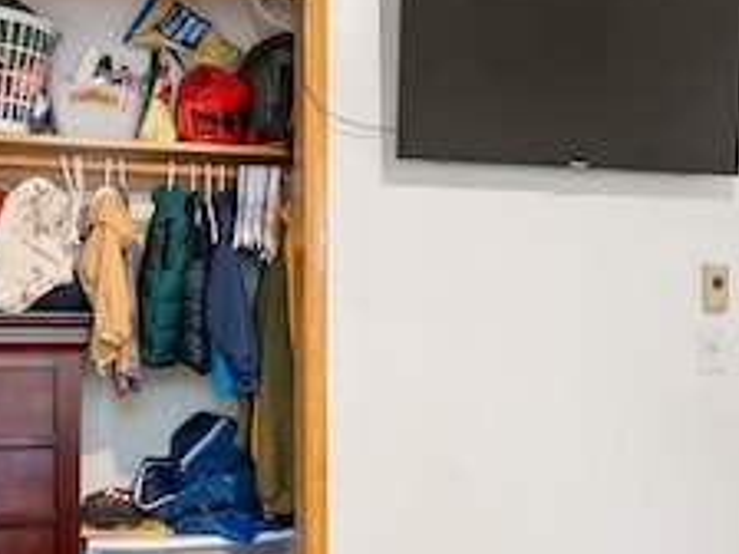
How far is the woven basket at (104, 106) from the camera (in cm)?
250.6
